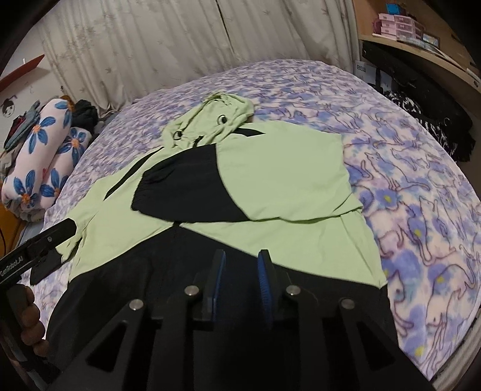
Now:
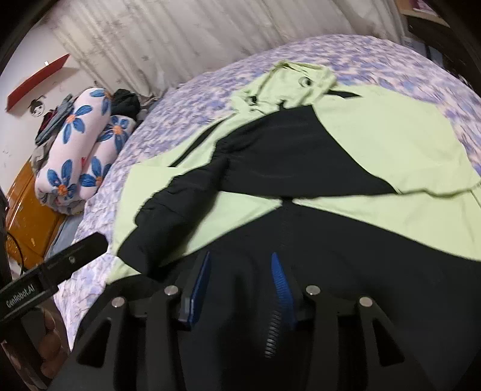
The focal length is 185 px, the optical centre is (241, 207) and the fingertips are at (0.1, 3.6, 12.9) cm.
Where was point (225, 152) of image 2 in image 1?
[146, 183]
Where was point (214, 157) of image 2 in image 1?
[139, 187]
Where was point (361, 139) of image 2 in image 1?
[242, 176]
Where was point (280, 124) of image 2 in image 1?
[189, 161]
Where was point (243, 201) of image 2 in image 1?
[151, 222]
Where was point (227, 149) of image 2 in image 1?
[148, 181]
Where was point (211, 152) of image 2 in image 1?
[138, 181]
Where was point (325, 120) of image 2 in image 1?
[220, 159]
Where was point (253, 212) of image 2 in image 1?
[156, 230]
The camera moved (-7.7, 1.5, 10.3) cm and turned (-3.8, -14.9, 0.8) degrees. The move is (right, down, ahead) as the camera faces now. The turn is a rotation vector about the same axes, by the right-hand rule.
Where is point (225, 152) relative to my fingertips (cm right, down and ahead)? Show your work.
Same point in image 1: (146, 183)
Lens distortion: too large to triangulate
Depth by eye ≈ 28.7 cm
Right of the camera ≈ -2.6 cm
Down from the camera ≈ -8.8 cm
Offset = (right, down, depth) - fingertips = (-2.6, -8.8, 28.7) - (0.1, 3.6, 12.9) = (-2.7, -12.4, 15.8) cm
Between the fingers? no
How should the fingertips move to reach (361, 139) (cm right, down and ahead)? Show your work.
Same point in image 1: (242, 176)
Lens distortion: too large to triangulate
Depth by eye ≈ 19.4 cm
Right of the camera ≈ 15.8 cm
Down from the camera ≈ -8.9 cm
Offset = (right, down, depth) - fingertips = (15.8, -8.9, 19.4) - (0.1, 3.6, 12.9) = (15.7, -12.5, 6.5) cm
Between the fingers? no
